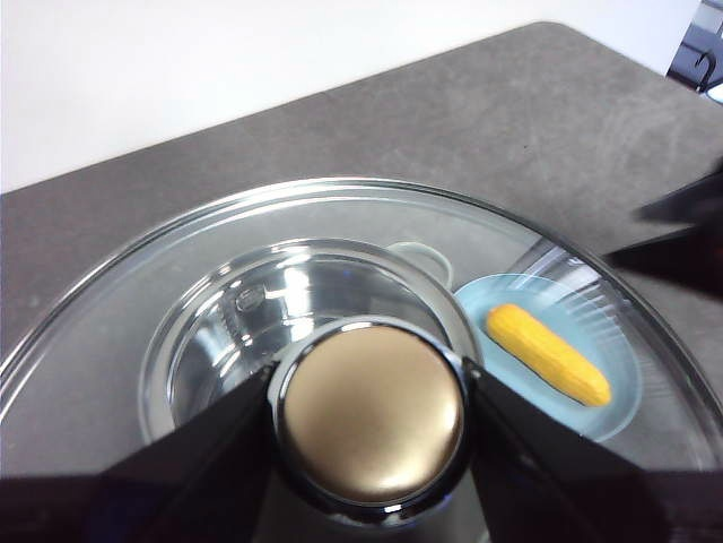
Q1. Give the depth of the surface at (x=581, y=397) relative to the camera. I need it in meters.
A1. 0.482 meters

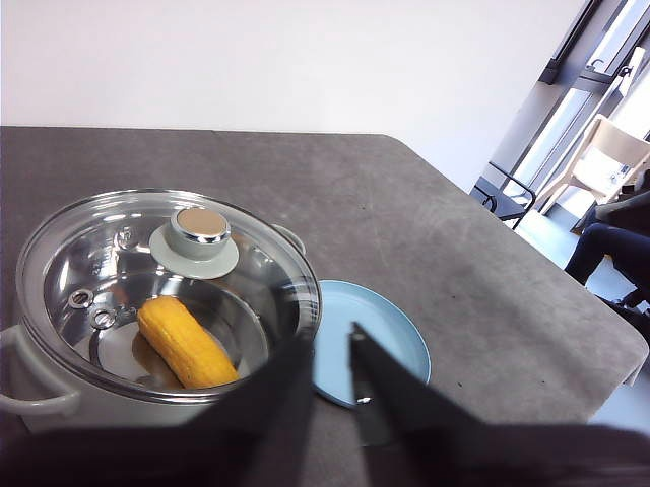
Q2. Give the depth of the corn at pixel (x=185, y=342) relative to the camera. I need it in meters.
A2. 0.398 meters

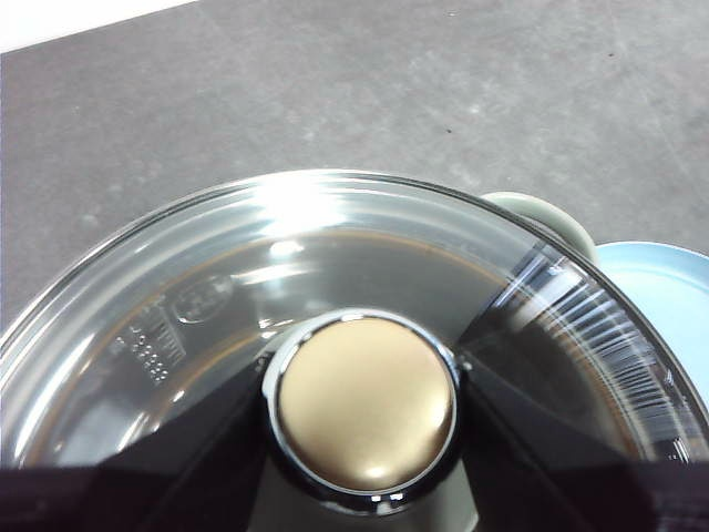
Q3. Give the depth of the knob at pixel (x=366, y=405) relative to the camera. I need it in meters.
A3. 0.096 meters

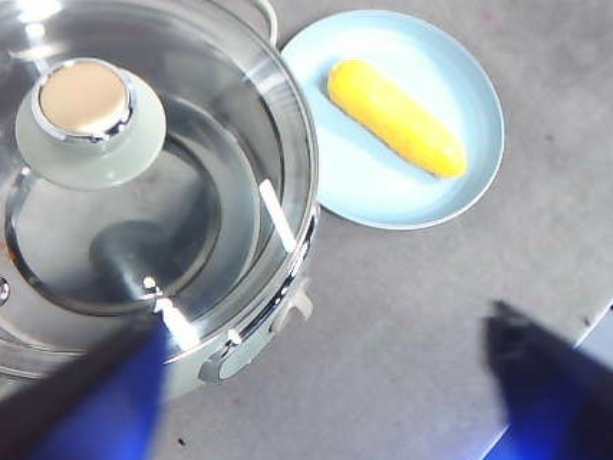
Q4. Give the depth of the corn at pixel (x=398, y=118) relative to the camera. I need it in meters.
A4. 0.508 meters

